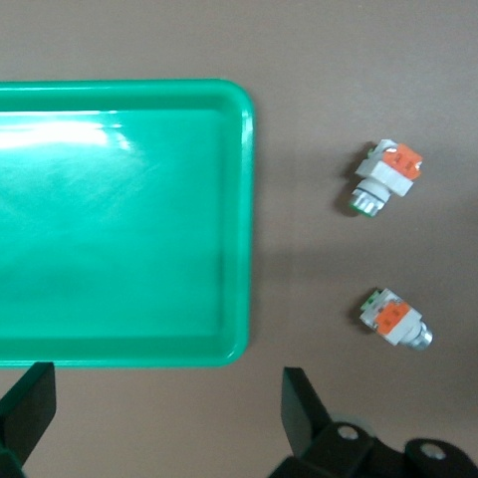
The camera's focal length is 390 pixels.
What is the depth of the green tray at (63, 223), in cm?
34.3
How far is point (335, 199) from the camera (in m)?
0.35
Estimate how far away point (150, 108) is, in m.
0.33
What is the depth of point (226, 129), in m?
0.33
